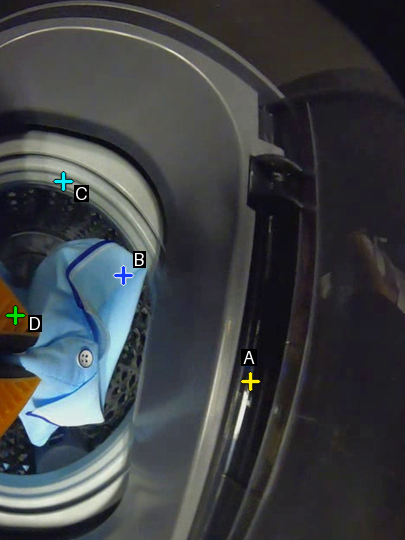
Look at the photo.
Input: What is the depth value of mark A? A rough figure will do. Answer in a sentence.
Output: Relative to the camera, mark A sits at a depth of 6 in.
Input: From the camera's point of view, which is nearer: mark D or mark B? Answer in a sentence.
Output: Between mark D and mark B, the one more in the foreground is mark D.
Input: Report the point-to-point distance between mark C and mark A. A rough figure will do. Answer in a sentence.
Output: The distance of mark C from mark A is about 7 in.
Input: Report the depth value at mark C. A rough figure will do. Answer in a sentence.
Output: Along the camera's viewing axis, mark C is 6 in out.
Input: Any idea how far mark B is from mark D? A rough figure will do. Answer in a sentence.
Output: distance from mark B to mark D is roughly 3 in
